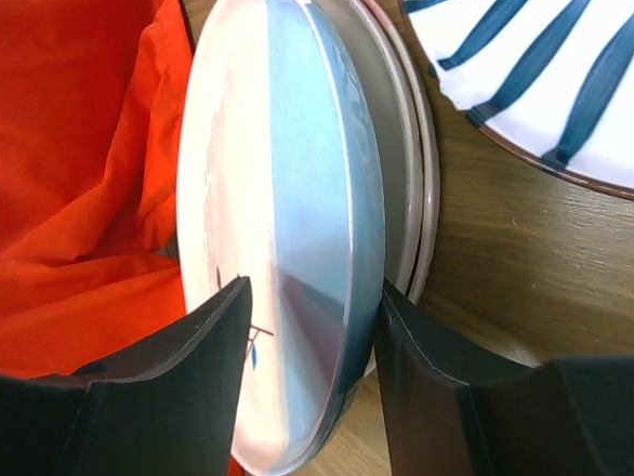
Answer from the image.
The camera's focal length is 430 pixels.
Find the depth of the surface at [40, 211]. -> About 284 mm.
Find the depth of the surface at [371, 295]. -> About 118 mm.
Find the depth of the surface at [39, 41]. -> About 288 mm.
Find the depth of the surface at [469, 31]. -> About 132 mm.
